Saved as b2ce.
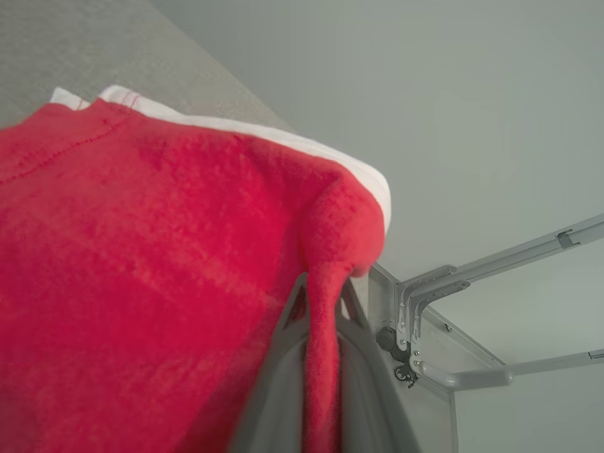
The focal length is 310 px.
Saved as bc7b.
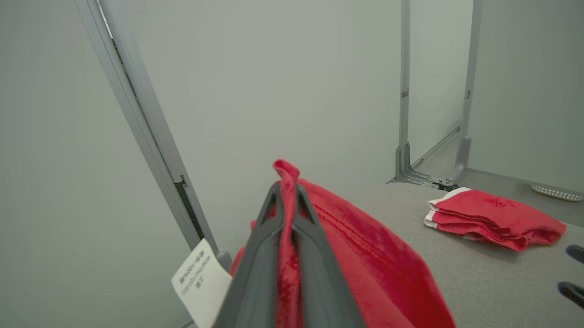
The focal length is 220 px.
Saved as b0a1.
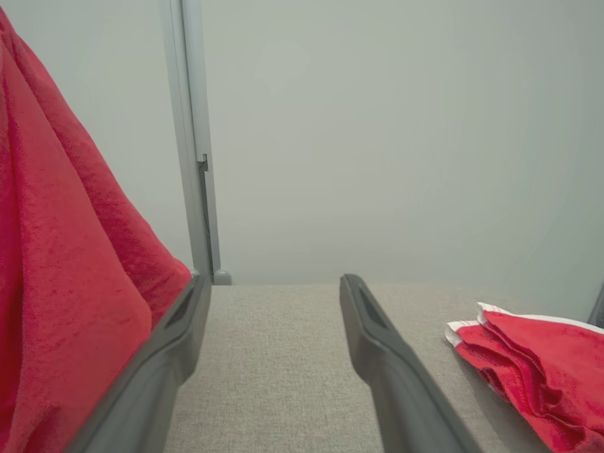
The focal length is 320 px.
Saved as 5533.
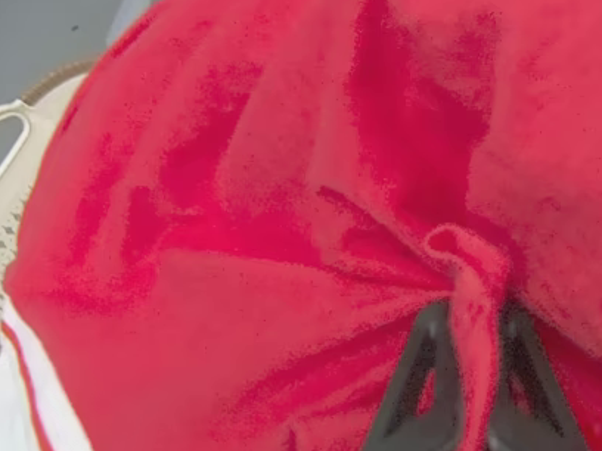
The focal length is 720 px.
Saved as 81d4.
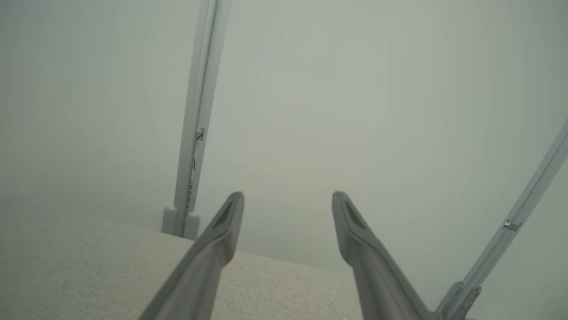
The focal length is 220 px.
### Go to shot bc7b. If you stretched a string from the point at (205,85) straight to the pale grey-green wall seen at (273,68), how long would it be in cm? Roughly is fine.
Roughly 19 cm in a straight line.

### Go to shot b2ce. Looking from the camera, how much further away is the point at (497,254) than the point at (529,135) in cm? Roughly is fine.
Close to 19 cm.

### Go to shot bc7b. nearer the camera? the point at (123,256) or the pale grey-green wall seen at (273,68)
The point at (123,256) is closer to the camera.

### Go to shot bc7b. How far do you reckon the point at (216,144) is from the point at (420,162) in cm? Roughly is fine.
My estimate is 111 cm.

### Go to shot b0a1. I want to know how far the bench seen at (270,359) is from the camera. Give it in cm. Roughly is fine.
About 27 cm.

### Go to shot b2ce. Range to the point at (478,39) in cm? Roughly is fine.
The camera is 46 cm from the point at (478,39).

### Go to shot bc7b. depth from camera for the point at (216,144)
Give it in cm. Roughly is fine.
56 cm from the camera.

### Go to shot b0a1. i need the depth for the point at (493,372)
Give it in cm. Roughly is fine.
I'd say 24 cm.

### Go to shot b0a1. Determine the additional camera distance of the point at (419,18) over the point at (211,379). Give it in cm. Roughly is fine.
The gap is 37 cm.

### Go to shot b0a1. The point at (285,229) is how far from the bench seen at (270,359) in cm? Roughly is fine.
About 45 cm, straight-line.

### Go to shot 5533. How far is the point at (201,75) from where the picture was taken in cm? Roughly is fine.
It's 16 cm away.

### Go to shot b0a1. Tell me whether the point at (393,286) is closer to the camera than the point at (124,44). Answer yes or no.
yes

